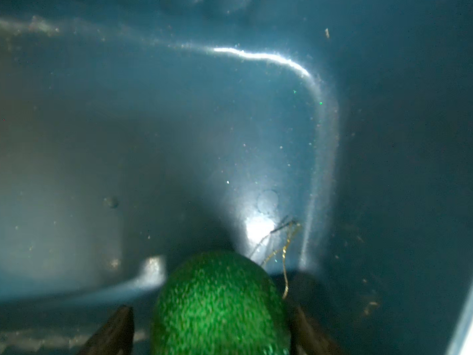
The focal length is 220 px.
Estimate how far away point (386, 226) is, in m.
0.091
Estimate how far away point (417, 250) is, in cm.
8.0
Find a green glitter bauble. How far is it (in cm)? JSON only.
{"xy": [220, 334], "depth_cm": 7.5}
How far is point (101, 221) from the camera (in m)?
0.106
